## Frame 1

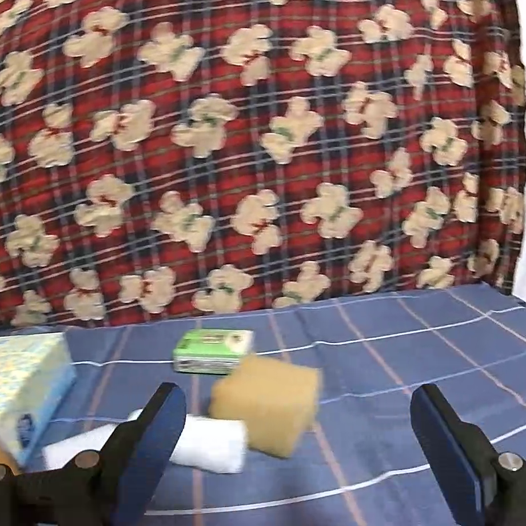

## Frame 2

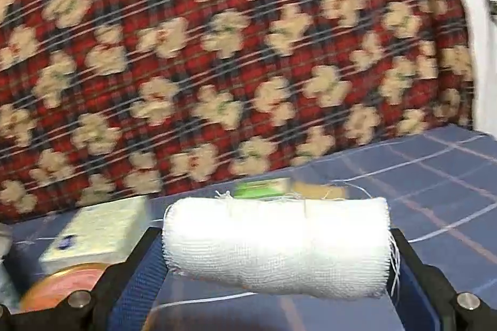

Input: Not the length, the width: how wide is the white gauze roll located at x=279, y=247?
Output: 3.3 centimetres.
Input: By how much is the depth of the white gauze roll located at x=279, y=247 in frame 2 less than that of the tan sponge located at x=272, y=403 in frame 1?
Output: 11.8 centimetres.
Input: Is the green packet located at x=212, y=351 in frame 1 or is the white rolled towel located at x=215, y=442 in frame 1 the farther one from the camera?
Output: The green packet.
